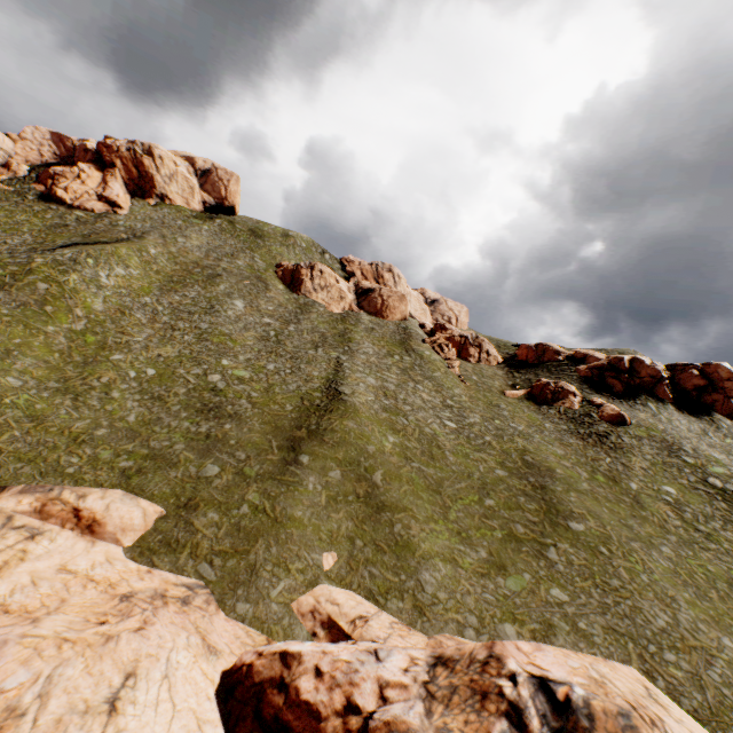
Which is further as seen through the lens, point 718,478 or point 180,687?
point 718,478

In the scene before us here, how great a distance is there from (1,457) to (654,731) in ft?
110

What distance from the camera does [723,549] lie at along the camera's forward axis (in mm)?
28484

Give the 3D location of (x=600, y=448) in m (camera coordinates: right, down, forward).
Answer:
(25.34, 8.86, 39.66)

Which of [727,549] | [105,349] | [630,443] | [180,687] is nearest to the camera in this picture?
[180,687]

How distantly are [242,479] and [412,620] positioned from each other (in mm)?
13740

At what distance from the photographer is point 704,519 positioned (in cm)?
3123

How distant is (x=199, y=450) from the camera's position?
89.8ft

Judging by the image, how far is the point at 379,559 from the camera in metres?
21.7

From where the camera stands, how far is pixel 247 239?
73312 mm

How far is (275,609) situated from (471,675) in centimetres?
988

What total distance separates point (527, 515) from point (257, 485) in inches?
791

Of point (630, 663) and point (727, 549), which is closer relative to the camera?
point (630, 663)

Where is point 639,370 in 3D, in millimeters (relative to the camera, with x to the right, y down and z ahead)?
(37475, 550, 50281)

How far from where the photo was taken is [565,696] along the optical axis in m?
11.3

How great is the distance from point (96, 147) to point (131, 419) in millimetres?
67482

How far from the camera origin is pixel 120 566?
704 inches

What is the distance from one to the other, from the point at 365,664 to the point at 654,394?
53826 millimetres

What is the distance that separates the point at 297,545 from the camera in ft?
70.0

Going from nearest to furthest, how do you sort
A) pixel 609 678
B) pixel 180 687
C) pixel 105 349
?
pixel 180 687
pixel 609 678
pixel 105 349

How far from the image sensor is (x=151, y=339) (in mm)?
38969

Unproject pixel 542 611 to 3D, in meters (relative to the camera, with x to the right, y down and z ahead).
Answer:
(9.80, 13.64, 20.44)

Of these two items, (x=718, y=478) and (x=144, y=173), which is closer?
(x=718, y=478)
